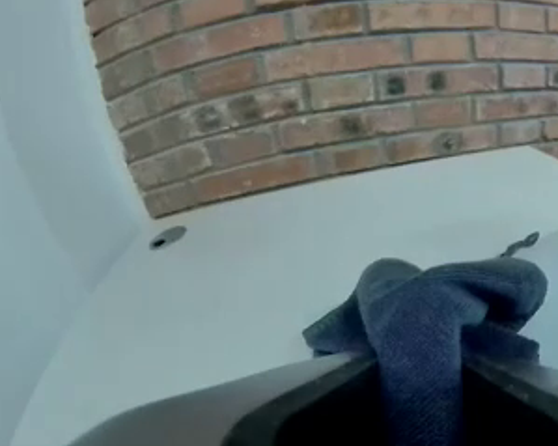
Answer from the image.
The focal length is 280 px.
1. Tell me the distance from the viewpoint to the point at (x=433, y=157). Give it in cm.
47.3
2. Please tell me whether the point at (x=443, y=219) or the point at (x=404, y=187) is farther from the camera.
point at (x=404, y=187)
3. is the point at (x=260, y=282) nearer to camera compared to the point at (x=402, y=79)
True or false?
true
